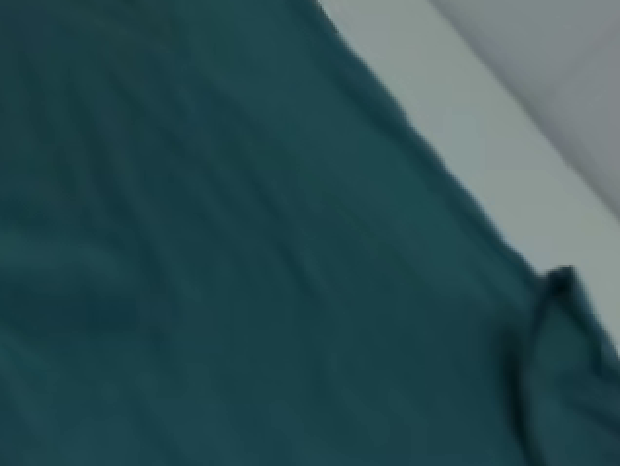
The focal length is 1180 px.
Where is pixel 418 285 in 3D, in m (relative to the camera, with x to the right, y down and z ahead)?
(0.049, 0.024, 0.555)

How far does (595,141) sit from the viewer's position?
1.075 meters

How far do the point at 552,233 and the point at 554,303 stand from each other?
257 millimetres

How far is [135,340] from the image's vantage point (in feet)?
1.130

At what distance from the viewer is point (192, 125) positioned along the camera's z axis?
1.664 ft

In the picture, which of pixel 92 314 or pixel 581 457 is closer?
pixel 92 314

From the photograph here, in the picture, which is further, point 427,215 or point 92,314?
point 427,215

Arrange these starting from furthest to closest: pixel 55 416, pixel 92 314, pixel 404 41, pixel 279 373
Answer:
1. pixel 404 41
2. pixel 279 373
3. pixel 92 314
4. pixel 55 416

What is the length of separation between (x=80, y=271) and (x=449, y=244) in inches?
12.42

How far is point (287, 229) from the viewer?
1.626 feet

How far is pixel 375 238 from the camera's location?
0.563m

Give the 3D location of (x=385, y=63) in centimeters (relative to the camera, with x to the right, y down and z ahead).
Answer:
(5.2, -12.0, 86.4)

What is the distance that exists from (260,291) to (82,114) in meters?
0.094

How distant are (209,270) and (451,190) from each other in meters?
0.312

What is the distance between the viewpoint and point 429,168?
0.711 metres

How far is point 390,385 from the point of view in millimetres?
450

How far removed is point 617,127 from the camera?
3.494 ft
